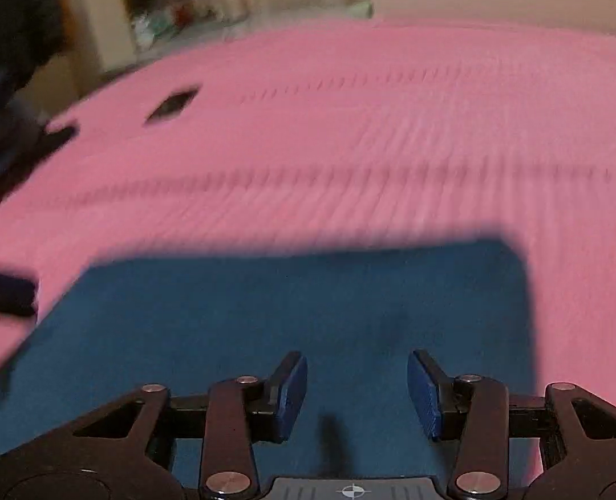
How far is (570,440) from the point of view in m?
0.058

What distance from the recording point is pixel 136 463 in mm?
57

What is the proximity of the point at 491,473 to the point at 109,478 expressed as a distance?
0.196ft

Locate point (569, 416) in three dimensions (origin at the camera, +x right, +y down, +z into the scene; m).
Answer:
(0.052, 0.033, 0.067)

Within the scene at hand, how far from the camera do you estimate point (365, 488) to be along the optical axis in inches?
2.19

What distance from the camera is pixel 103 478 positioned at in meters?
0.052

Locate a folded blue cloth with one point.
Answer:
[297,320]

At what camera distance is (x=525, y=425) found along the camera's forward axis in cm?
8.1

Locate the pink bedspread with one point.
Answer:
[525,137]

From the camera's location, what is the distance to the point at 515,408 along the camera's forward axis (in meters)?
0.083

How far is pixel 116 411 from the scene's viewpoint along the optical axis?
0.264ft

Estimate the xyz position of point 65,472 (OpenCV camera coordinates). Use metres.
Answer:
(-0.040, 0.034, 0.051)

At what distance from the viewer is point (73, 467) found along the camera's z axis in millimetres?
53

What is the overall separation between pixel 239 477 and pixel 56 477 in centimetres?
3.1
